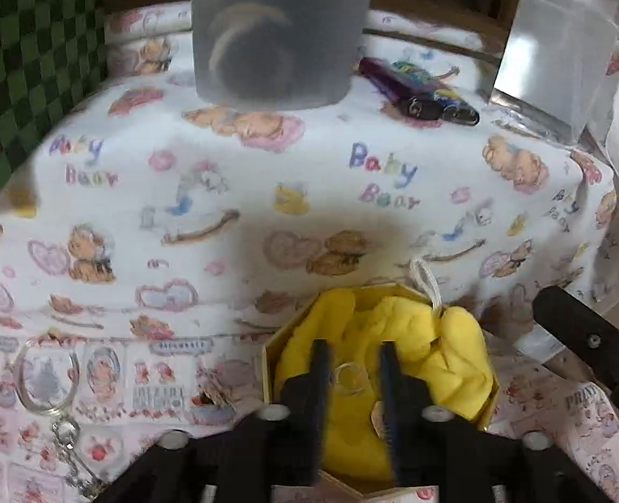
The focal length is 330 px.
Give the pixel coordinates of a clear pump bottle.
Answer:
[562, 42]

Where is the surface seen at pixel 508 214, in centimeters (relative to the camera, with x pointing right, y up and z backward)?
(10.8, 2.2, -15.7)

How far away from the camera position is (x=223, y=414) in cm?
17.4

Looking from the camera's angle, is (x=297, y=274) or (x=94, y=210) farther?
(x=297, y=274)

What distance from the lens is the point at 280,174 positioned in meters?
0.129

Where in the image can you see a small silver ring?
[350,379]

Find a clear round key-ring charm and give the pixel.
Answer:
(45, 379)

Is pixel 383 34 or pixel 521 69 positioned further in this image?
pixel 383 34

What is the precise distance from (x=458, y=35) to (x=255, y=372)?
0.279 meters

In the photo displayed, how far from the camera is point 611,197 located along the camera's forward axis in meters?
0.157

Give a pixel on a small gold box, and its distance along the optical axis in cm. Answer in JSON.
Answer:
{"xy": [484, 417], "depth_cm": 13.1}

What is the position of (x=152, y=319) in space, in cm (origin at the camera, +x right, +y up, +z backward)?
(-9.8, -4.1, -18.5)

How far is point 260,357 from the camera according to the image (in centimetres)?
20.3

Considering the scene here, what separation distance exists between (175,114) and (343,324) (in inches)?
5.49

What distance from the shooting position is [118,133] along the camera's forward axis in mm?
113

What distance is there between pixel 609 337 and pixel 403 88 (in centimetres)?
14.6

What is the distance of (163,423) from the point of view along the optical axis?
16.3 centimetres

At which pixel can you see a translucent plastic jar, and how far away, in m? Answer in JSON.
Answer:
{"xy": [283, 9], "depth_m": 0.101}

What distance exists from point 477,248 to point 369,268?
0.065 meters

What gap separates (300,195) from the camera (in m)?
0.138

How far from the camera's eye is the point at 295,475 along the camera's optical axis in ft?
0.201

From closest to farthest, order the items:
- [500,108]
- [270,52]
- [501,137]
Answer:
[270,52] → [501,137] → [500,108]
